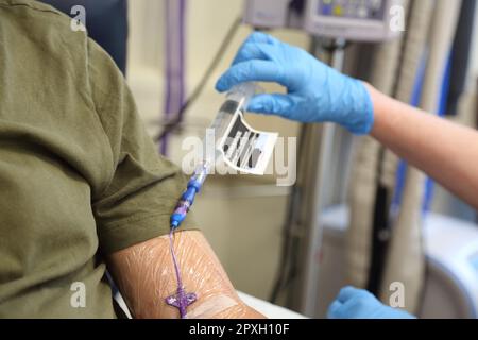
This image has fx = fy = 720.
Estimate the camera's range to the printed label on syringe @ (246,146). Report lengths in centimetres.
68.4 cm.
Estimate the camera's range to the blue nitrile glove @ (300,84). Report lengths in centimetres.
80.1 cm.
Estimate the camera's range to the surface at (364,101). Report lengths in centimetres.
82.9 cm.
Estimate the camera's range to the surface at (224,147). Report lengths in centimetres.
67.3 cm.
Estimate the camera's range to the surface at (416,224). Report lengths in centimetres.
106.8 cm.
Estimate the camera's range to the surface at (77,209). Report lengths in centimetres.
58.4 cm.
